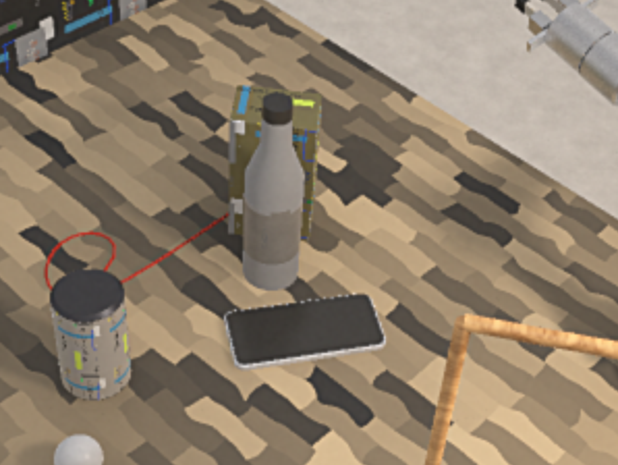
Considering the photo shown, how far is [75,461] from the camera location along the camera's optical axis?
1.052 m

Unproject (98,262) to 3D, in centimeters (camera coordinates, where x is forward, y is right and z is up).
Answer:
(127.9, -22.5, -3.2)

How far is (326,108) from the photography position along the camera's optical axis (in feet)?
4.895

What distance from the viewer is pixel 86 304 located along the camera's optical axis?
1073 mm

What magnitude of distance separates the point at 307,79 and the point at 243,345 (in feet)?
1.527

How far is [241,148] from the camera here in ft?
4.044

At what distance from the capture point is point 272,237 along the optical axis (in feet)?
3.959

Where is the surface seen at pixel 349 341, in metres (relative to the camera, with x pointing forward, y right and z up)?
(1.206, 0.042, -0.112)

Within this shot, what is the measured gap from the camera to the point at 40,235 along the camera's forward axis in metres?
1.303

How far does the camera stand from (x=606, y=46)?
125.7 cm

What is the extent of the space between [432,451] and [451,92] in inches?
82.28

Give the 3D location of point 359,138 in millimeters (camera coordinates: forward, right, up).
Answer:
(1455, 63, 117)

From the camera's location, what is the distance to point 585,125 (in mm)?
2785

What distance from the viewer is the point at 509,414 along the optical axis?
1158 millimetres
